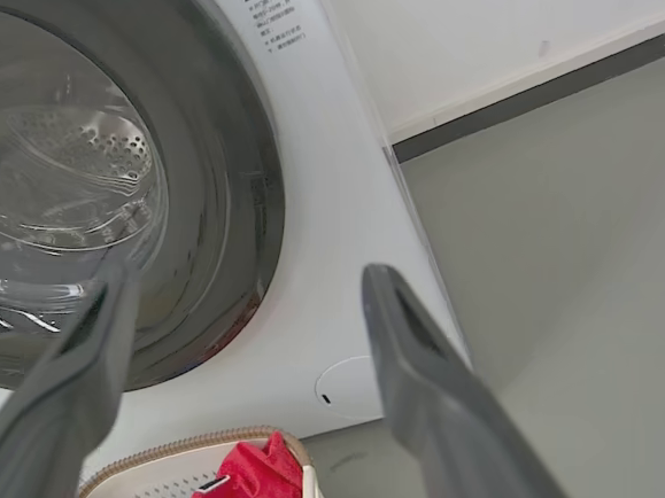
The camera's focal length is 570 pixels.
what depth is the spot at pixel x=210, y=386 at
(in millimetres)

631 millimetres

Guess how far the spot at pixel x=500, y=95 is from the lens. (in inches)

42.1 inches

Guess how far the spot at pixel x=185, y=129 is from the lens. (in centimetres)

40.5 centimetres

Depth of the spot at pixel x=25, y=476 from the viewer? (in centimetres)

6.6 centimetres

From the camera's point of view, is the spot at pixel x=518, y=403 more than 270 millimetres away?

yes

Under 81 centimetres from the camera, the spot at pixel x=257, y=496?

yes

